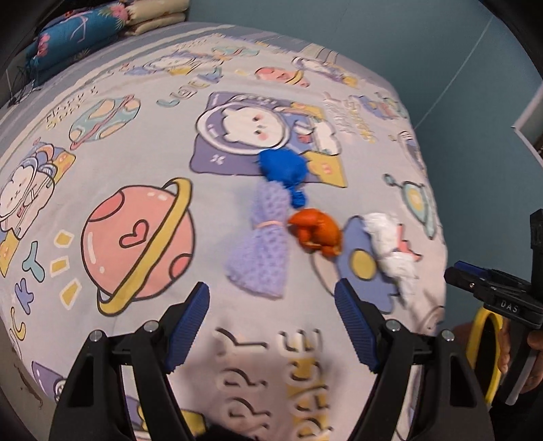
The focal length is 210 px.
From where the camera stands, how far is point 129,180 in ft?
0.759

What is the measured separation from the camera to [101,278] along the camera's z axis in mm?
167

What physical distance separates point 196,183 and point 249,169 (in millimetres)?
77

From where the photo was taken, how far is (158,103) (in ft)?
1.045

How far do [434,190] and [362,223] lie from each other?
924 millimetres

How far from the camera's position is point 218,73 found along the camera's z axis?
42.0 cm

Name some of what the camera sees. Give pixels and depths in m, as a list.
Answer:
- bed sheet (136, 163): 0.246 m
- orange wad (317, 234): 0.234 m

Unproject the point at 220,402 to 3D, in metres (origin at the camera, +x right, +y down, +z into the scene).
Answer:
(-0.048, 0.162, 0.142)

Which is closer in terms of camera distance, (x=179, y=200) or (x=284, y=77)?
(x=179, y=200)

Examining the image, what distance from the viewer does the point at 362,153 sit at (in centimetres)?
37.6

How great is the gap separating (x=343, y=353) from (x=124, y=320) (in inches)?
9.29

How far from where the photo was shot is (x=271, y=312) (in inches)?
7.91

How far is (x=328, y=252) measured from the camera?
0.788ft

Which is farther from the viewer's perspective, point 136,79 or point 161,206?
point 136,79

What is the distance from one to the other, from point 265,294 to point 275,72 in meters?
0.602

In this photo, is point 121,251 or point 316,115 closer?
point 121,251

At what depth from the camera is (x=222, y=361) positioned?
0.166 m

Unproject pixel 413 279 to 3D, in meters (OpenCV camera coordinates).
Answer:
(0.200, 0.068, 0.239)
